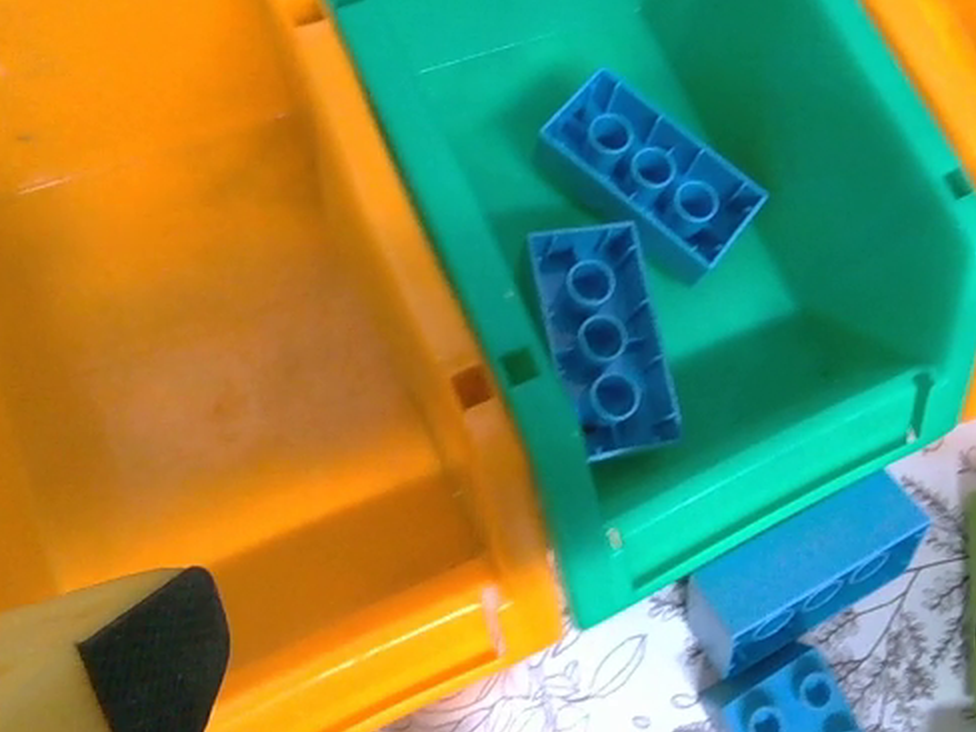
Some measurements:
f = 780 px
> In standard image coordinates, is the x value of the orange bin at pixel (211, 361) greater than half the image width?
No
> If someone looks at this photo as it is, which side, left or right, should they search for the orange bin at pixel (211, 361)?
Left
